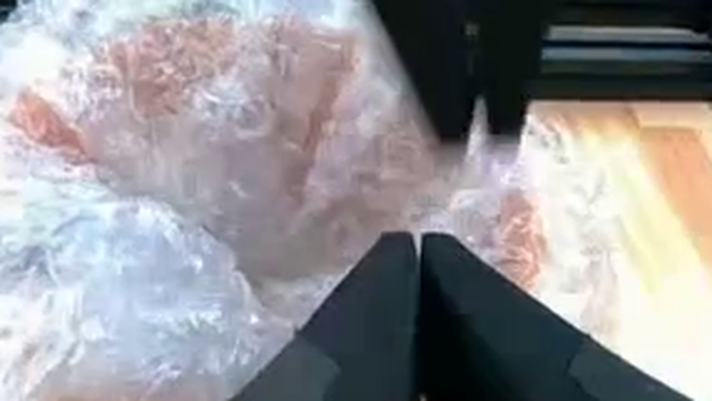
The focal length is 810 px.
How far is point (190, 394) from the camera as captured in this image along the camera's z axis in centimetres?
10.4

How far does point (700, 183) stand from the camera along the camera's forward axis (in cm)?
31.1

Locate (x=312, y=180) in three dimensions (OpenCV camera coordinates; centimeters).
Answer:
(-0.7, -0.3, 12.7)

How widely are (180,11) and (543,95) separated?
24.0cm

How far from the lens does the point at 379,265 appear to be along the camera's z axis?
95 millimetres

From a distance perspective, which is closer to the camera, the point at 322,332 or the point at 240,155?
the point at 322,332

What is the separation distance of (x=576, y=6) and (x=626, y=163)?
0.091 metres

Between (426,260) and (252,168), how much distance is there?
0.140ft

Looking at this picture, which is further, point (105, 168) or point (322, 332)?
point (105, 168)

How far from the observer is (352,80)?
12.6cm

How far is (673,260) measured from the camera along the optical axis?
0.279m

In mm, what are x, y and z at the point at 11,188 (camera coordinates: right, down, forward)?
(-51, -2, 120)

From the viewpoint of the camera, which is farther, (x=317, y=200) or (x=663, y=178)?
(x=663, y=178)

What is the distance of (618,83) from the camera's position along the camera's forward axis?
34.0 cm

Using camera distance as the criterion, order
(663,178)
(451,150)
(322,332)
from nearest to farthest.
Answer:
(322,332)
(451,150)
(663,178)

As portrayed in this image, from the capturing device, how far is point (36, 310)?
106mm

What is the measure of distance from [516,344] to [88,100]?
8.2 cm

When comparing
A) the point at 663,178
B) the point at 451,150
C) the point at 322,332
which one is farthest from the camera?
the point at 663,178

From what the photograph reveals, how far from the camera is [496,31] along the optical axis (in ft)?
0.327

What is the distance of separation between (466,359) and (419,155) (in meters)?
0.047

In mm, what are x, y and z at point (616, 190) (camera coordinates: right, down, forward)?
(97, -4, 303)

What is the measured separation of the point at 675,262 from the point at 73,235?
22.2 centimetres

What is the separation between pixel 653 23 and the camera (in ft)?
1.178
